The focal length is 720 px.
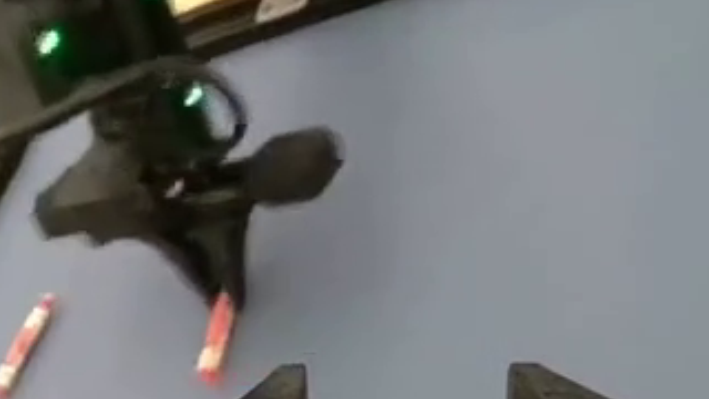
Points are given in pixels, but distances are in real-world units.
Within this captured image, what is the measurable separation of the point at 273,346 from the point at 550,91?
0.782ft

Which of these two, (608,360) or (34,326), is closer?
(608,360)

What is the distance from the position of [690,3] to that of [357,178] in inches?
9.37

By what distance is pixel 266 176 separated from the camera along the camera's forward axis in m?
0.384

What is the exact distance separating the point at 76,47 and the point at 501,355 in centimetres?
25.1

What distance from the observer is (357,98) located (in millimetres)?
557

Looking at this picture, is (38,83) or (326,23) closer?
(38,83)

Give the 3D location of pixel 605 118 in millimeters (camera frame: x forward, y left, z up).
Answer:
(437, -149, 47)

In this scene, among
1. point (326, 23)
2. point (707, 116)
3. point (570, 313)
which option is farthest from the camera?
point (326, 23)

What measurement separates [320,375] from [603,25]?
29.8cm

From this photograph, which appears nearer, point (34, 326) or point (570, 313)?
point (570, 313)

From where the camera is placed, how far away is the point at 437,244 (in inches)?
16.76

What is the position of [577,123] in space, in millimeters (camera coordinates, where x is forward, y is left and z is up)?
(445, -134, 45)

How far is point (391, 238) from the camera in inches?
17.50

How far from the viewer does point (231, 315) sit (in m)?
0.453

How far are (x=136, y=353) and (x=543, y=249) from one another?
0.273m

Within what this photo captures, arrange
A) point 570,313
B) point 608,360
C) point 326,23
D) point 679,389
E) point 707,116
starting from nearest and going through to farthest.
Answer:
point 679,389 → point 608,360 → point 570,313 → point 707,116 → point 326,23

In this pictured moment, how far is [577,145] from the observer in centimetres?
43.3

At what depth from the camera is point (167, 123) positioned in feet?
1.253

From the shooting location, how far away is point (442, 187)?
455 mm

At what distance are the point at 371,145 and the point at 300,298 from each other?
12.9 centimetres

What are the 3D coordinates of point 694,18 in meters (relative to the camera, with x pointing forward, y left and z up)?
(0.462, -0.210, 0.110)

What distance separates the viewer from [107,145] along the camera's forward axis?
38.3 cm
